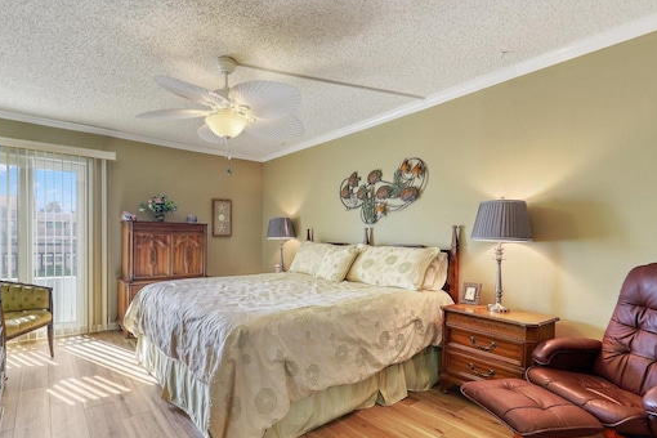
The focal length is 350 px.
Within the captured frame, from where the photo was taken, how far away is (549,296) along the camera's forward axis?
107 inches

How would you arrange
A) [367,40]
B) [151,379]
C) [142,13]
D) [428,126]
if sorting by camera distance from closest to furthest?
[142,13] < [367,40] < [151,379] < [428,126]

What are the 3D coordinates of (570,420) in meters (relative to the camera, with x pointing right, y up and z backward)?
(1.09, -0.92, -1.67)

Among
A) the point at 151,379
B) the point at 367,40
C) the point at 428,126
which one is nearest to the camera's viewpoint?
the point at 367,40

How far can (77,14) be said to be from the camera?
199cm

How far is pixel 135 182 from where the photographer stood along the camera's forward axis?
4498mm

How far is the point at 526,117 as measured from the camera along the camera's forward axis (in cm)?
290

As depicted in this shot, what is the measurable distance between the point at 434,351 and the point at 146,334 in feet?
8.14

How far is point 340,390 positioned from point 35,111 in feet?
13.5

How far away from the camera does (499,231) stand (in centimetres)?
258

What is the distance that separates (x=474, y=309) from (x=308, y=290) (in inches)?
51.4

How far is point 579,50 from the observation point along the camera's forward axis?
2.61m

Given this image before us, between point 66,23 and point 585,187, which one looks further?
point 585,187

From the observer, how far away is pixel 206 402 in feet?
6.38

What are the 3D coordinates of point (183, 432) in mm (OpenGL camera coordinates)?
(-928, -1359, -2139)

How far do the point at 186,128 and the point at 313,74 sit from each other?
207 cm

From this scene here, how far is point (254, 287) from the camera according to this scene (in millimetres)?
3040

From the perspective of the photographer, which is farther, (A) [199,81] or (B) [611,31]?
(A) [199,81]

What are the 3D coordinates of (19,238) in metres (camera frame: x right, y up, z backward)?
(-3.41, -0.22, -3.61)

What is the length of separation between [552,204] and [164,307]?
301 cm

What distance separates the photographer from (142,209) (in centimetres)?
452

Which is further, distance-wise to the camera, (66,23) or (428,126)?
(428,126)

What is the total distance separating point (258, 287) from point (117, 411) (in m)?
1.35
